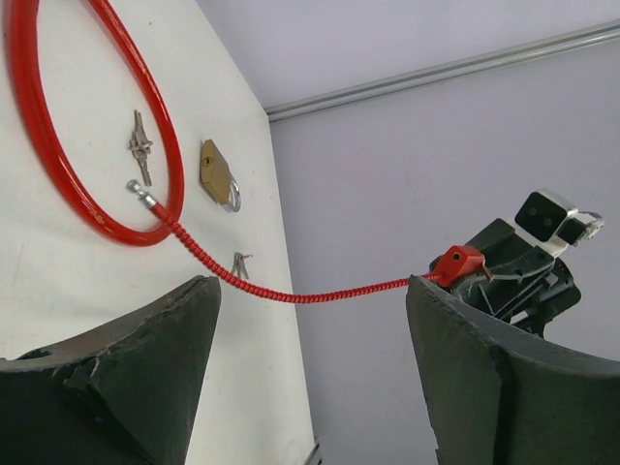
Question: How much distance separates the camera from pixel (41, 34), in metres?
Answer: Roughly 0.247 m from the viewpoint.

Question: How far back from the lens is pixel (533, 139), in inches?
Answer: The depth is 31.1 in.

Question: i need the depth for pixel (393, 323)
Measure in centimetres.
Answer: Close to 77.8 cm.

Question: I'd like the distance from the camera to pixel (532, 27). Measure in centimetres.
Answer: Close to 76.0 cm.

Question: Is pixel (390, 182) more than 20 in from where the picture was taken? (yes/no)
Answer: yes

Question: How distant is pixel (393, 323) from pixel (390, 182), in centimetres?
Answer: Looks like 30.1 cm.

